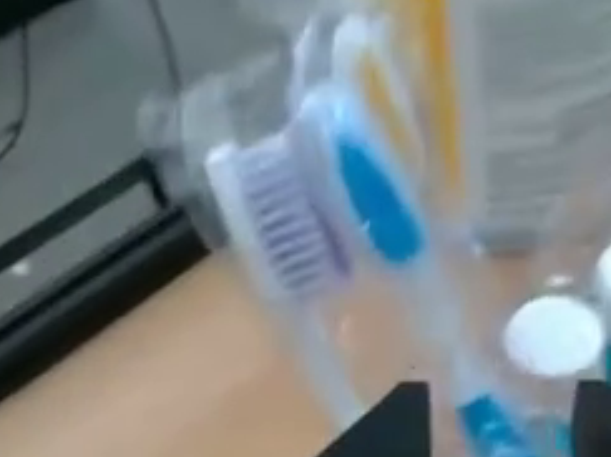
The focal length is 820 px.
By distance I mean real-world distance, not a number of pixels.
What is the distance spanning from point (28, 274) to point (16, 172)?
1.085 ft

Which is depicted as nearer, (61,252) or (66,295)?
(66,295)

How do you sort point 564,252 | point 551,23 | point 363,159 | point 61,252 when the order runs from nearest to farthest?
point 363,159
point 551,23
point 564,252
point 61,252

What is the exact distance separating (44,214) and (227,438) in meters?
1.55

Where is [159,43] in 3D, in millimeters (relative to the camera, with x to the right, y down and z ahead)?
(-353, -459, 2126)

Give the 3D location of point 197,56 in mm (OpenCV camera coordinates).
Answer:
(-251, -414, 2046)

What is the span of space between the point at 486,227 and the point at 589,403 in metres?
0.22

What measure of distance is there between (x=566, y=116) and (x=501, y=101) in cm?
2.4

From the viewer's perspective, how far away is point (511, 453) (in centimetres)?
14.8

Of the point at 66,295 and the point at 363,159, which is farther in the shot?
the point at 66,295

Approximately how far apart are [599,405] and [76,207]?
1737 mm

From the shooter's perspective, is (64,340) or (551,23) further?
(64,340)

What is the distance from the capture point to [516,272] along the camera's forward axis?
0.31m

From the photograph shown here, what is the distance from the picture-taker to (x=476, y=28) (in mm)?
247

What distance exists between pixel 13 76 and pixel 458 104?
6.774 ft

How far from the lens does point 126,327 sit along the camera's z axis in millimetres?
337

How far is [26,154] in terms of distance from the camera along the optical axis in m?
1.92

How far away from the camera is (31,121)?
2.00m

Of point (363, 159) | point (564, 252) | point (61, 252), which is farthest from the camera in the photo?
point (61, 252)

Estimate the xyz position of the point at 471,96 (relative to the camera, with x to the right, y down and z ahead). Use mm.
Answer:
(55, -43, 266)

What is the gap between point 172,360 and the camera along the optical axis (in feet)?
1.05

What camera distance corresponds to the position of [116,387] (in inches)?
12.52

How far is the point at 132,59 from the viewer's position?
2106mm
